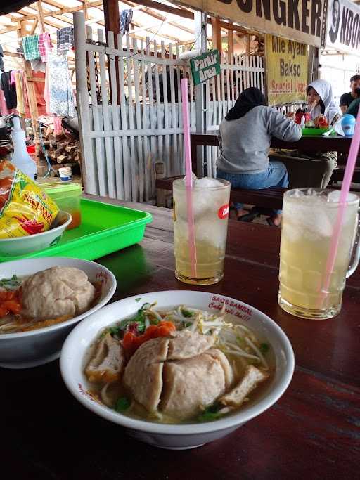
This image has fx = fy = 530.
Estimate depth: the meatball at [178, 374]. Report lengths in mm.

395

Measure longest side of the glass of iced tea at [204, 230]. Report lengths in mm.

126

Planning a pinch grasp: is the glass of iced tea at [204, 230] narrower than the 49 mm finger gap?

no

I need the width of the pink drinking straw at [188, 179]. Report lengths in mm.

7

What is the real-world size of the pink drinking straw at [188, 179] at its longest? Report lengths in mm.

230

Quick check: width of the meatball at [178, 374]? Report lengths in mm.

81

